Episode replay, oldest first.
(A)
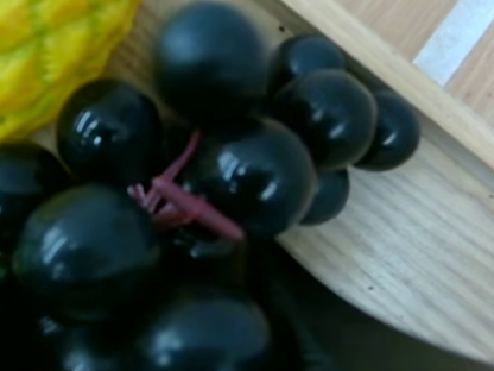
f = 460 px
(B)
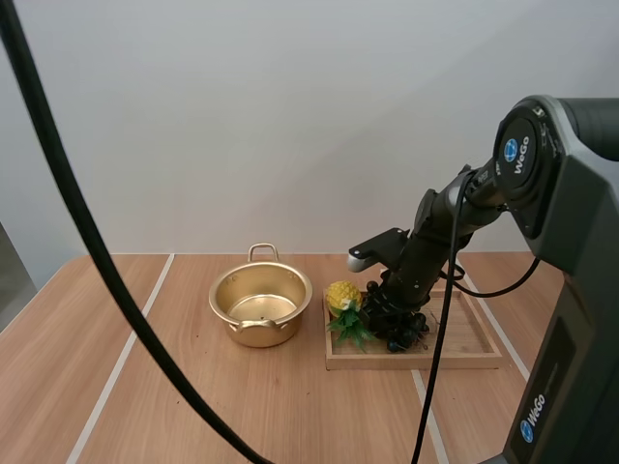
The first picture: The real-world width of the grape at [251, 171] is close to 2.3 cm.
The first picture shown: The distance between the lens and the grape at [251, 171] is 7.8 cm.
